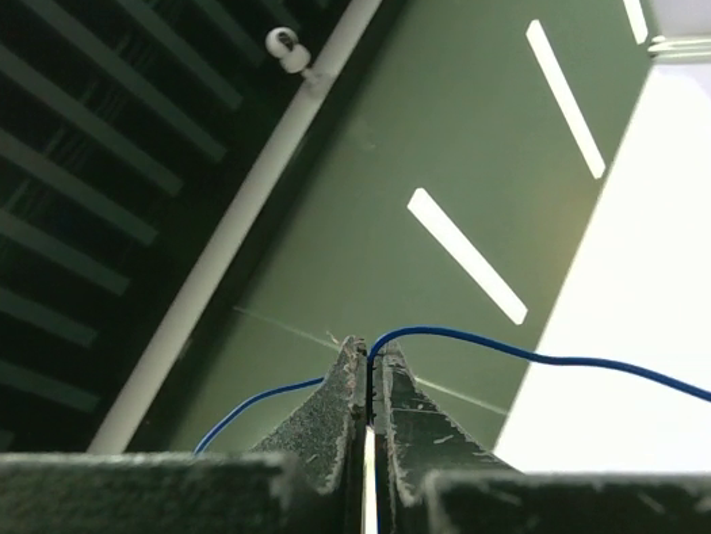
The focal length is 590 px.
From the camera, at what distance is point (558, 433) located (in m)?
0.791

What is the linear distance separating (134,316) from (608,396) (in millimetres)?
1194

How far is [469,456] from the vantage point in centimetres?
7.6

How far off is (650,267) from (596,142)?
0.370m

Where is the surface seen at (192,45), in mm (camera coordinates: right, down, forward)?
(-423, -576, 1546)

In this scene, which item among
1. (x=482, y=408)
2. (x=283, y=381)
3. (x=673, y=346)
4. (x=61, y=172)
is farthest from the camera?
(x=61, y=172)

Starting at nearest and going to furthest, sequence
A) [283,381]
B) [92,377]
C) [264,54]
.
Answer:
[283,381] < [92,377] < [264,54]

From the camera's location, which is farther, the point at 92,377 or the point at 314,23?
the point at 314,23

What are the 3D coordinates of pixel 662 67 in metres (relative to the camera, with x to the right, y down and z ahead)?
(0.511, -0.332, 0.958)

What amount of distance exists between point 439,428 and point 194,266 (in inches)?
62.71

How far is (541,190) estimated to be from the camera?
44.30 inches

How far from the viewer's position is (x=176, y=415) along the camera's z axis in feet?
4.817

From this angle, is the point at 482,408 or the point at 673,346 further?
the point at 482,408

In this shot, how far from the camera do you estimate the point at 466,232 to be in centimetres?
119.0

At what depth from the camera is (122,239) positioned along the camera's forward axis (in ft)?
4.929

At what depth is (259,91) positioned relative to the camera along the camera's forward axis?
1.679 metres

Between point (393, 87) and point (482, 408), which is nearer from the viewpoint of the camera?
point (482, 408)

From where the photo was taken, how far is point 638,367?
2.488ft

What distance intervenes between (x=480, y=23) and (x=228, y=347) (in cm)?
103.6

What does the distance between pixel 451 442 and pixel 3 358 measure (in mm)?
1537

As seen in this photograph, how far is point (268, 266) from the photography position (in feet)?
4.977

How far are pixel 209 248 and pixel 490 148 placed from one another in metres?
0.803

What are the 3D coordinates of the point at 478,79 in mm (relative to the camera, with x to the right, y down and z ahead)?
(293, -446, 1392)
